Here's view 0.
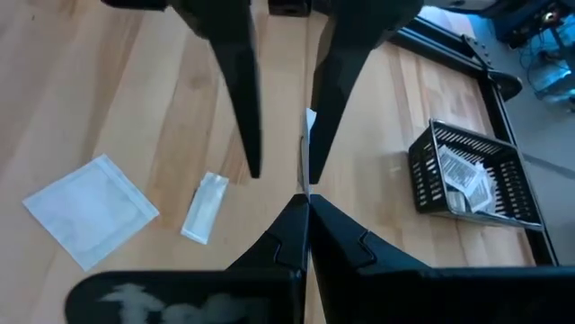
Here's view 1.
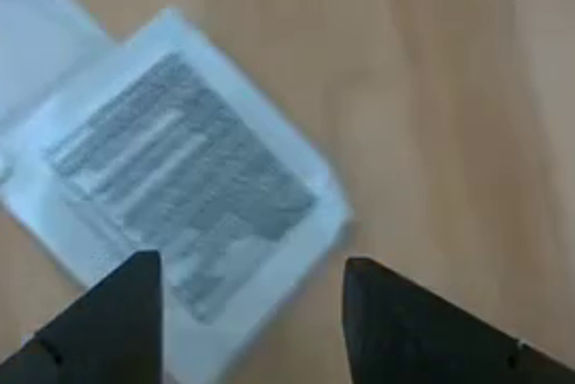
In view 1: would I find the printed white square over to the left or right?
Left
